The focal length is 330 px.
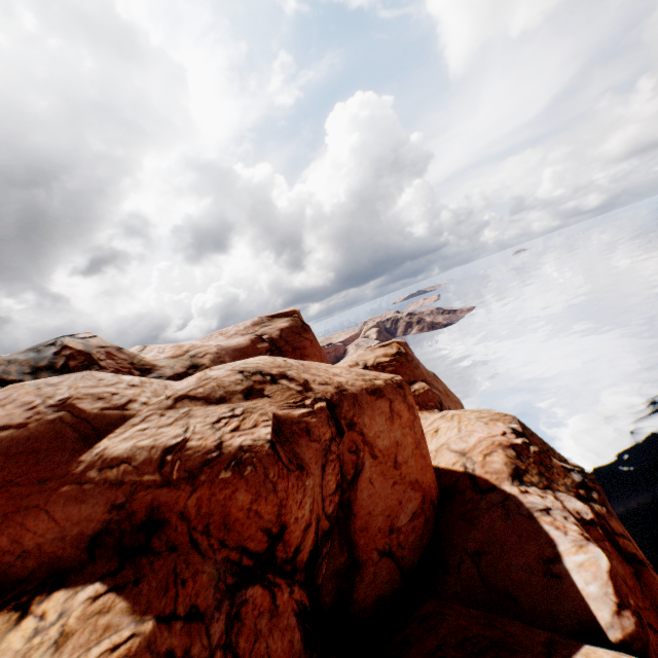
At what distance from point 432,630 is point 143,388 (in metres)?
14.2

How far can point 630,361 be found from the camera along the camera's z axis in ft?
177

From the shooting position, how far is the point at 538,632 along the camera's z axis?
11422 mm

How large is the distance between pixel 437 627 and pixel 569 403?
5015 centimetres

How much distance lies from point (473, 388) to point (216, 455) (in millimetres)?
66243

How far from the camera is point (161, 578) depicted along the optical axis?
8727 mm

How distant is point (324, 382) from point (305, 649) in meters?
9.80

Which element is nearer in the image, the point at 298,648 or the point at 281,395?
the point at 298,648

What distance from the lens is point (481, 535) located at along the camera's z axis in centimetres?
1655

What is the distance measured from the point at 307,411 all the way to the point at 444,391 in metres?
34.3

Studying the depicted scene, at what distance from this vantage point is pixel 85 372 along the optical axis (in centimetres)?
1387

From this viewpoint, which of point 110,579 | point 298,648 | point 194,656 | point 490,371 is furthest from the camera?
point 490,371

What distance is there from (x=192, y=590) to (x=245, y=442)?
4032mm

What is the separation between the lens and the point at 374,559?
1475 centimetres

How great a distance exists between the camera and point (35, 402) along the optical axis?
471 inches

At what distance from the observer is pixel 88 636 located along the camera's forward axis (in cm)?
716

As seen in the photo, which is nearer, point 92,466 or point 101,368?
point 92,466

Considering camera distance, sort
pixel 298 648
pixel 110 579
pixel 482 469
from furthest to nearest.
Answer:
pixel 482 469 → pixel 298 648 → pixel 110 579

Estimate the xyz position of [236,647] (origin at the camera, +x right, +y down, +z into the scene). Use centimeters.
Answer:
(-239, 826, 854)

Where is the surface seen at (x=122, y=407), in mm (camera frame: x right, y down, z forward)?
(-8018, 3059, 12797)

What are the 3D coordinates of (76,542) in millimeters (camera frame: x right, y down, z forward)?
(-6893, 5826, 8984)

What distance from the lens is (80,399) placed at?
12.3 m

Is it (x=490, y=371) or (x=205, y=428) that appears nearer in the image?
(x=205, y=428)
